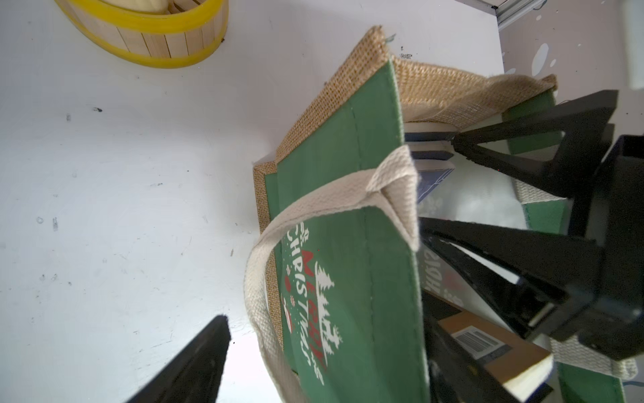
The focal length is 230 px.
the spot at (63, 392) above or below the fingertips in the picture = below
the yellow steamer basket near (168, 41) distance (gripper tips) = 27.7cm
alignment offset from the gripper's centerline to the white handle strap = 2.4cm right, 5.2cm up
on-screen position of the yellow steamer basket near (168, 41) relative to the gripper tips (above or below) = above
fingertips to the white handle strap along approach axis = 1.6cm
